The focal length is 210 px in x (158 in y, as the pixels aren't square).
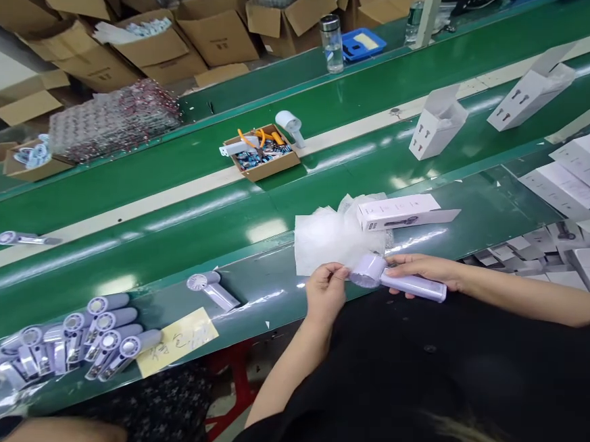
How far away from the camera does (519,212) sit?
48.0 centimetres

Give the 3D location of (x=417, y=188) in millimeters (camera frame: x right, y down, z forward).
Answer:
(366, -128, 581)

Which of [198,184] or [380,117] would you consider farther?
[198,184]

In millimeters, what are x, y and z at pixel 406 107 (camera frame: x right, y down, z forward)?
(390, -531, 673)

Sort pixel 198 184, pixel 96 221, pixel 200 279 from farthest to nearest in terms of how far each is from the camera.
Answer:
pixel 96 221
pixel 198 184
pixel 200 279

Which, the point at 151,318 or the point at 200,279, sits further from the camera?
the point at 151,318

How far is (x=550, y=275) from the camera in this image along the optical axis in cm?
60.6

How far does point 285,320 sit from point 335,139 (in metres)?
0.747

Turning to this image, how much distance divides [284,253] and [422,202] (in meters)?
0.416

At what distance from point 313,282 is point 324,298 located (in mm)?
35

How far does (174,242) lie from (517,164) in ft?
3.720

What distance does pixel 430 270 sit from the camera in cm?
29.9

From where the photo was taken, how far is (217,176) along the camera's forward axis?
812mm

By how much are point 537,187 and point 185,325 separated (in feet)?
3.547

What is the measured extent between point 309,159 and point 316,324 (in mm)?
675

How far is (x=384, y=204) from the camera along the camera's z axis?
50.2cm

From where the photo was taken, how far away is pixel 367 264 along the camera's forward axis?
0.354 metres

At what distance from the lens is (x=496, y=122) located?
1.813 feet

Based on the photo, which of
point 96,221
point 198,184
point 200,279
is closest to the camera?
point 200,279

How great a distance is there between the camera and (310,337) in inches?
12.43

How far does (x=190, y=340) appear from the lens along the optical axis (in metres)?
0.631

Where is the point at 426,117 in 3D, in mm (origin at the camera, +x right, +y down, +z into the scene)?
(317, -335, 457)

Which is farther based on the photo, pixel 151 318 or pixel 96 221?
pixel 96 221
